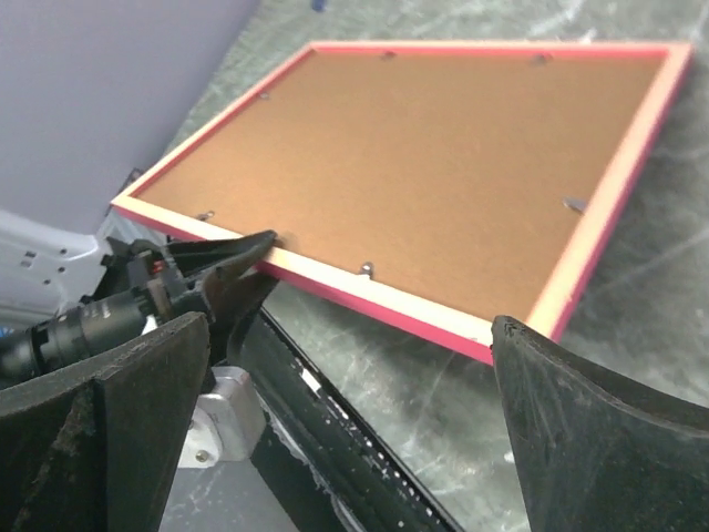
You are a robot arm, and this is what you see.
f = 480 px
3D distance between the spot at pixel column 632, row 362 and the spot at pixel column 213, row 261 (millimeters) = 323
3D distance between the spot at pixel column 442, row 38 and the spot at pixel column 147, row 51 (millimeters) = 445
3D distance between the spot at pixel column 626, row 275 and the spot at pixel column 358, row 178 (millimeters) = 231
